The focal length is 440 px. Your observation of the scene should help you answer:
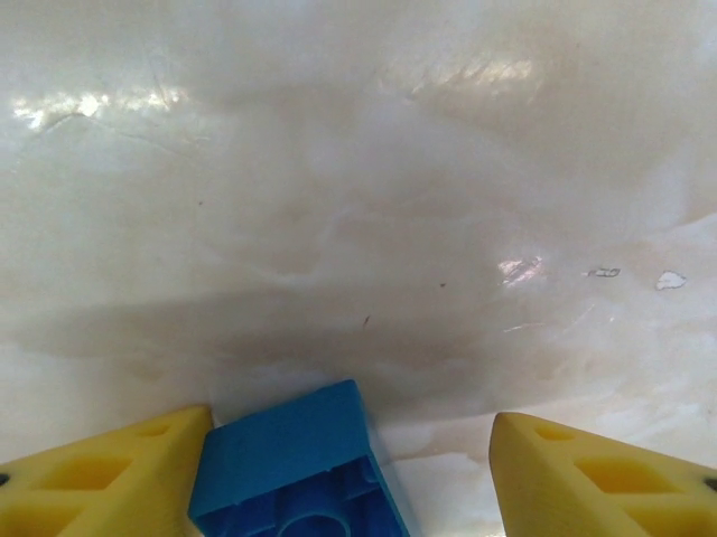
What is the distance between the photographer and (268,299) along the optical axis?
83 mm

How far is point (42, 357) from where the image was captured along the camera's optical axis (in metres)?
0.08

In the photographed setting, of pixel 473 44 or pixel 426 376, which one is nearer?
pixel 473 44

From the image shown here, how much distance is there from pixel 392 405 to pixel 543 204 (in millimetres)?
52

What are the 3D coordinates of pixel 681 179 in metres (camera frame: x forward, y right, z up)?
(0.085, 0.064, 0.018)

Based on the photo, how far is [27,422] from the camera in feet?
0.28

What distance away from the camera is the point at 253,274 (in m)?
0.08

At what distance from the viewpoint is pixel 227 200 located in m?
0.07

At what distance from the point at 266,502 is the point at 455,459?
1.92 inches

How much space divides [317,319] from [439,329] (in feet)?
0.08

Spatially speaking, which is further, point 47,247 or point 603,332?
point 603,332

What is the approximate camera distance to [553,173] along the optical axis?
0.08 metres

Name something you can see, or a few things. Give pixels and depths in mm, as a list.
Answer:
- lone blue brick [294,468]: 75 mm

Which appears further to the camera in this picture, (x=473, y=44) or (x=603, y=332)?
(x=603, y=332)

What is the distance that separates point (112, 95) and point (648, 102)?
9.0 cm

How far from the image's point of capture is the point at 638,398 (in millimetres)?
107

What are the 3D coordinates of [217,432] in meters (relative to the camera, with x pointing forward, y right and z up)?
(0.091, -0.028, -0.033)

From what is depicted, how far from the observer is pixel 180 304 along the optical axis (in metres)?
0.08
